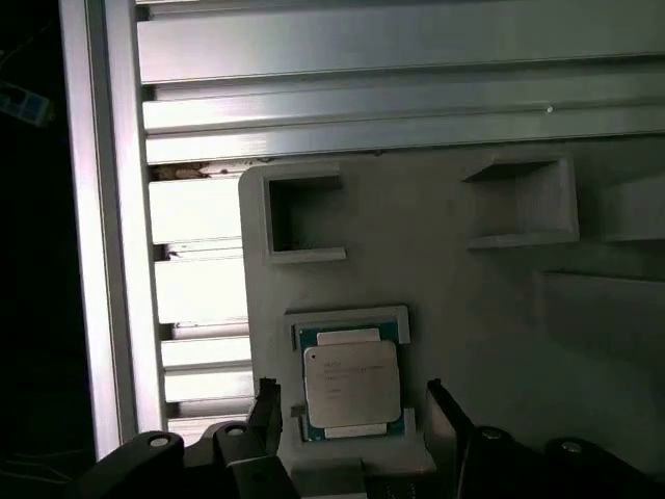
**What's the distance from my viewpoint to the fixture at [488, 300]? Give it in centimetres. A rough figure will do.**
20

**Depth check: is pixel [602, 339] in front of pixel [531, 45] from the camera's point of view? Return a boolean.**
true

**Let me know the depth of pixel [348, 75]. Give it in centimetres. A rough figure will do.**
21

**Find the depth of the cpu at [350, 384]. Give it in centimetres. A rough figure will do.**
19

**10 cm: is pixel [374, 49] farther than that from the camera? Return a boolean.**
true

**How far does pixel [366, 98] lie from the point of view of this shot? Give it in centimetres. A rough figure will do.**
21

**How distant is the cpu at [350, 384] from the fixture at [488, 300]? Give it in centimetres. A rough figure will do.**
8

